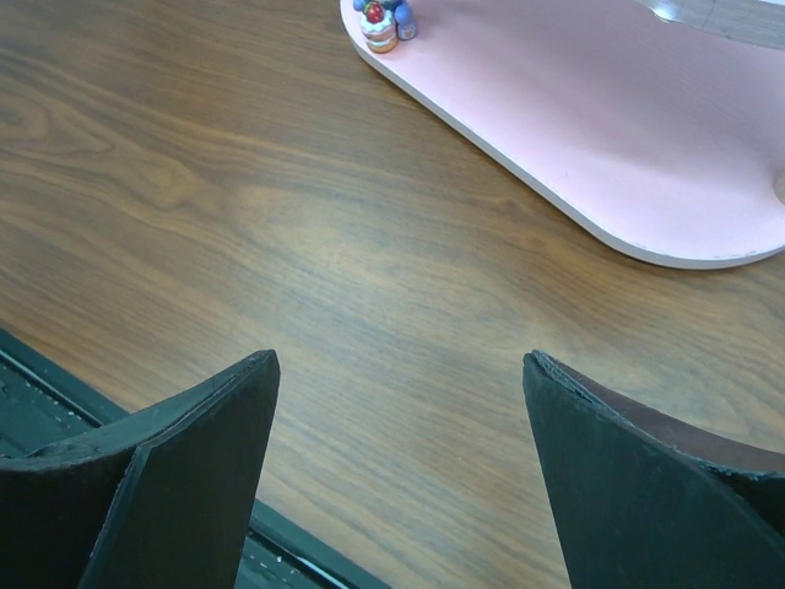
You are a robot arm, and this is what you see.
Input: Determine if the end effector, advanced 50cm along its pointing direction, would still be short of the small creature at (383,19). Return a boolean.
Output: False
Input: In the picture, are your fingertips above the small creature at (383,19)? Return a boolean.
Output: False
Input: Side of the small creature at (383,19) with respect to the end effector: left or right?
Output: Left
